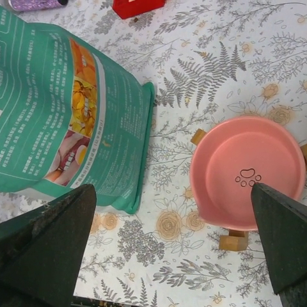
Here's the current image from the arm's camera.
Horizontally, the pink bowl @ <246, 171> is offset from the gripper to the right.
For the fingertips to be even with the pink bowl @ <246, 171>, the arm must advance 11.6 centimetres.
